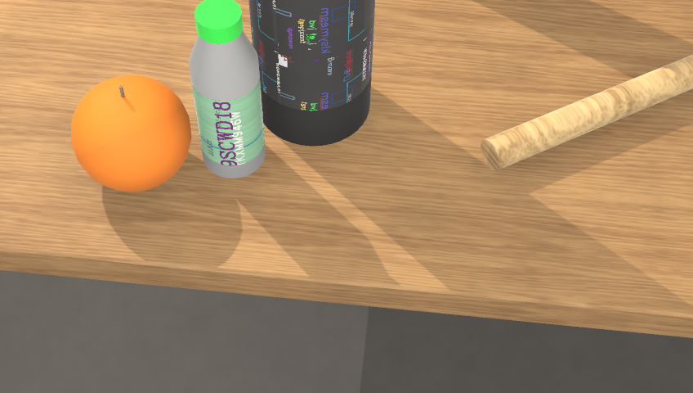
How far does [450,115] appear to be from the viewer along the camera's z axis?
79.8 centimetres

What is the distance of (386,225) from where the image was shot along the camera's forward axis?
73.4 centimetres

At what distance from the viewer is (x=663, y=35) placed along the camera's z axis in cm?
85.4

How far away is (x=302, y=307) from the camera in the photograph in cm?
149.4

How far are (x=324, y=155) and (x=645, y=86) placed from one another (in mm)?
251

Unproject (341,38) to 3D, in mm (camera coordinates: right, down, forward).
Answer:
(-4, -106, 694)

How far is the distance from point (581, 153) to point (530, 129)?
4.9 cm

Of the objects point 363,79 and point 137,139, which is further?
point 363,79

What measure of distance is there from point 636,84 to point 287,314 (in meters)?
0.808

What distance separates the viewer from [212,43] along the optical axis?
2.173 feet

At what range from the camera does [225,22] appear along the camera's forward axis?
0.653m

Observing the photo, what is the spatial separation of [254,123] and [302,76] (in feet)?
0.155

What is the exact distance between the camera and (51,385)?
1414 millimetres

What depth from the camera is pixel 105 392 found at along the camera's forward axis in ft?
4.622

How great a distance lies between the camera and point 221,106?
2.278ft

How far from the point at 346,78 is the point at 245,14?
17.2cm

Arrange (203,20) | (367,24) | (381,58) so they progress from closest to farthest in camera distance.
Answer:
1. (203,20)
2. (367,24)
3. (381,58)

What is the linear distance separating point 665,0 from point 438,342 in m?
0.708

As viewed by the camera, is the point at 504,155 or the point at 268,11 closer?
the point at 268,11

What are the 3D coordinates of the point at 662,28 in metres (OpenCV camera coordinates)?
(0.264, -0.140, 0.859)

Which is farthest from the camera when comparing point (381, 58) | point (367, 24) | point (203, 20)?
point (381, 58)

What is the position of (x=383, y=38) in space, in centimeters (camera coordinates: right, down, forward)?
(3.1, -13.0, 84.7)
